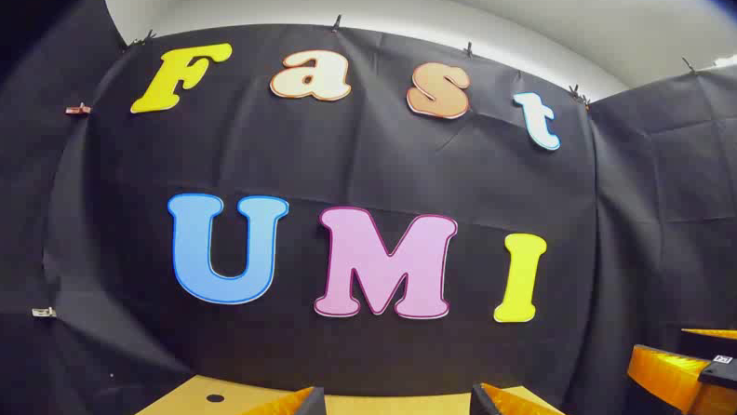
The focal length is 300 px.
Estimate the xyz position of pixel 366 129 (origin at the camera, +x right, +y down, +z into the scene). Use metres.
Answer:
(-0.010, -0.253, 0.825)

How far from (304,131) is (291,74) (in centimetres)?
25.5

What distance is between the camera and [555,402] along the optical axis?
693mm

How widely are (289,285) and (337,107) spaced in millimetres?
580

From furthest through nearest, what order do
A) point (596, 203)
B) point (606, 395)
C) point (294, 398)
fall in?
point (596, 203)
point (606, 395)
point (294, 398)

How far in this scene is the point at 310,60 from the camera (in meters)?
0.874

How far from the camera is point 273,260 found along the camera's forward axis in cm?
73.1

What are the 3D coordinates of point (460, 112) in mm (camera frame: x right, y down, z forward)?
(276, -349, 865)

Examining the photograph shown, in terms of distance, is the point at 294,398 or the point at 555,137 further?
the point at 555,137

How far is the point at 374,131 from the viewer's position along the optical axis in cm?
82.6

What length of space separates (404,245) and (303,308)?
12.84 inches

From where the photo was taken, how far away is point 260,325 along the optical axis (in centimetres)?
71.3

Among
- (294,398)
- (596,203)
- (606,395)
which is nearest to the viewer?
(294,398)

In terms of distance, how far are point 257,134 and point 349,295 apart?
57.1 cm

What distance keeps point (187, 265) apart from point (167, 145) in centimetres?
42.7

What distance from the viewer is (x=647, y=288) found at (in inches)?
24.79

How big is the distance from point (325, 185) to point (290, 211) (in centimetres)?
11.9

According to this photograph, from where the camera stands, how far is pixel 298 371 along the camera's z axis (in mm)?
700

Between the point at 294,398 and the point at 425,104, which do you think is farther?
the point at 425,104

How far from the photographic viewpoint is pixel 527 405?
88 mm

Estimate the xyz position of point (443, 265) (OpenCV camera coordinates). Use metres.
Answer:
(0.200, 0.174, 0.761)

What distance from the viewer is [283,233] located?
2.481ft
